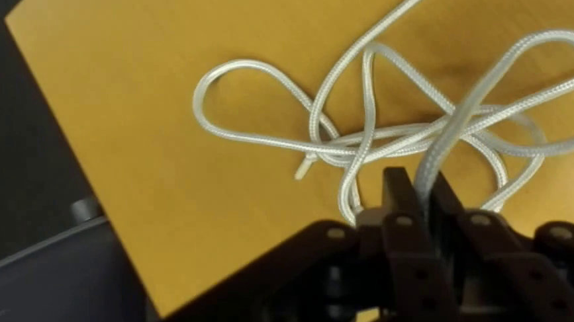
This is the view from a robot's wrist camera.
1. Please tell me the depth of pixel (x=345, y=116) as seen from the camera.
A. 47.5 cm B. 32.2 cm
B. 32.2 cm
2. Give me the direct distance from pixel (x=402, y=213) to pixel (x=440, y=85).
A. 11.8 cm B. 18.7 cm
B. 18.7 cm
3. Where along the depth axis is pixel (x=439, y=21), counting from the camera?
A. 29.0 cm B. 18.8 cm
A. 29.0 cm
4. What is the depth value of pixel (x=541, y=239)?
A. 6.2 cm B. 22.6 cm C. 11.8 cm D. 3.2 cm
C. 11.8 cm
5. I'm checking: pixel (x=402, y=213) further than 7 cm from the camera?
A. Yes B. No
A. Yes
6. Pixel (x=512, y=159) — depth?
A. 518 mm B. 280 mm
B. 280 mm
